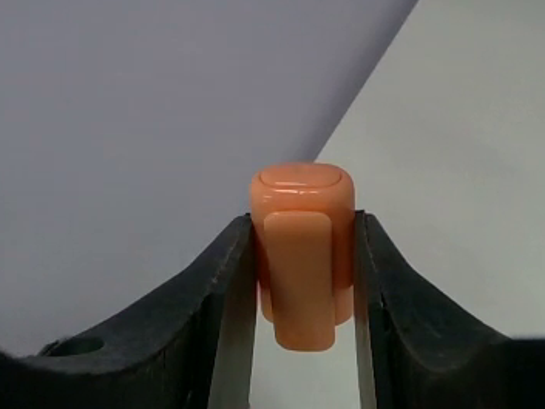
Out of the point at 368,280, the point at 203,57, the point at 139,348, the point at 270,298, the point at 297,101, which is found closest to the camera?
the point at 139,348

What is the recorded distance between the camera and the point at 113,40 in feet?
1.91

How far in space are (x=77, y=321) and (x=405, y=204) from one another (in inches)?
15.03

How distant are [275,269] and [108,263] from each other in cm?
57.7

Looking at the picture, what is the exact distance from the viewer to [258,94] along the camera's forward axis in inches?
26.33

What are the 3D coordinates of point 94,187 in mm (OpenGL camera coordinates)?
(-179, 18, -639)

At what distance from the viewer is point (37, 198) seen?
0.62 metres

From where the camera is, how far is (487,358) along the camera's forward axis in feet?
0.12

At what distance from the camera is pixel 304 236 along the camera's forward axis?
0.431 ft

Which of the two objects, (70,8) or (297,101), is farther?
(297,101)

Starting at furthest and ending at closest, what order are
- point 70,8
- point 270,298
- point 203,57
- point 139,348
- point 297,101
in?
point 297,101, point 203,57, point 70,8, point 270,298, point 139,348

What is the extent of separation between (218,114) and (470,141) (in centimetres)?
27.0

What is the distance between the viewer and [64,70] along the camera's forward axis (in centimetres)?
57.6

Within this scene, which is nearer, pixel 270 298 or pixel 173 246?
pixel 270 298

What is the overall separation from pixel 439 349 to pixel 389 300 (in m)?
0.02

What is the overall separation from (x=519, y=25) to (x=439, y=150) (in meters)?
0.14

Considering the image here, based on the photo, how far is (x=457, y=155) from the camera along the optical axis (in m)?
0.54

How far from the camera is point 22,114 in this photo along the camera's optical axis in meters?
0.58

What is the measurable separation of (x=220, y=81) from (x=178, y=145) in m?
0.08

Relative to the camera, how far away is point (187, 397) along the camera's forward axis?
7.5 centimetres

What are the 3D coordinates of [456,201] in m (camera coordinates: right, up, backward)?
(0.159, 0.003, -0.520)

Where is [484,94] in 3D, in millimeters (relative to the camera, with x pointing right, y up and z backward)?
(195, 100, -541)
